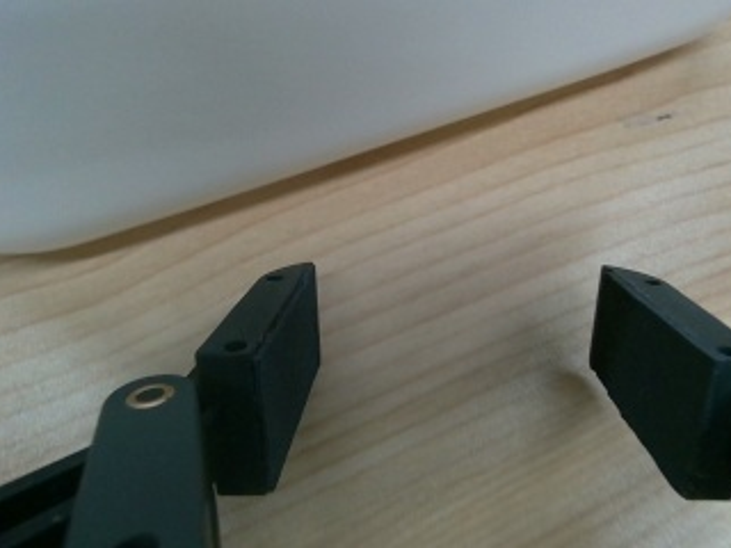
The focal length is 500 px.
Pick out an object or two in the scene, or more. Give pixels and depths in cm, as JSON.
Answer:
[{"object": "tub wall", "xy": [268, 103], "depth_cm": 10.2}]

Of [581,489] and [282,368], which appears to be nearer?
[282,368]

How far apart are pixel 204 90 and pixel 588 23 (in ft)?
0.30

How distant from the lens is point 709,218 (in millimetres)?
126

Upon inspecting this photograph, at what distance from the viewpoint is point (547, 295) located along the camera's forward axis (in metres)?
0.12

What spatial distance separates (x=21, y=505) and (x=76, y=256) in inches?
3.11

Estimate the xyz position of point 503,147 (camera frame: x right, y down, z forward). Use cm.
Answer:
(4.0, -3.6, 13.9)

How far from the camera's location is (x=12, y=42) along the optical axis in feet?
0.26

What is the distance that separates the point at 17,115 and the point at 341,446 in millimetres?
80

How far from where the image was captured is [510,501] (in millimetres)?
95

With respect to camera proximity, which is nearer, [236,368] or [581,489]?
[236,368]

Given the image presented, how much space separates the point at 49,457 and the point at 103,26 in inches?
3.19

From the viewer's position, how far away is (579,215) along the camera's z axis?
127 mm

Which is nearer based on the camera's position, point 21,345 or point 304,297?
point 304,297

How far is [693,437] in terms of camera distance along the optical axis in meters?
0.07

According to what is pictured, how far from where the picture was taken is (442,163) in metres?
0.14

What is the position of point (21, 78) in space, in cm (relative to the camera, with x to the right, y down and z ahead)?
(-5.2, -3.0, 8.1)

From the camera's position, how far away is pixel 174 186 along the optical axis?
111 millimetres
